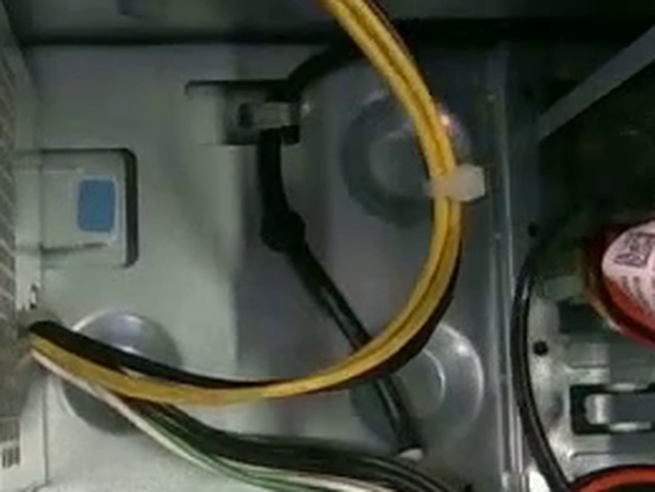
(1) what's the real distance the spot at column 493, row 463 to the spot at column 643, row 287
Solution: Straight line: 7.3 cm.
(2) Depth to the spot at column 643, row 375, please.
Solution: Close to 23.0 cm.
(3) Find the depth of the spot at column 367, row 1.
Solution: About 14.8 cm from the camera.
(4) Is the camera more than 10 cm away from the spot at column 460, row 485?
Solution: yes
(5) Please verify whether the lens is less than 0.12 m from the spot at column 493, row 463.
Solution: no
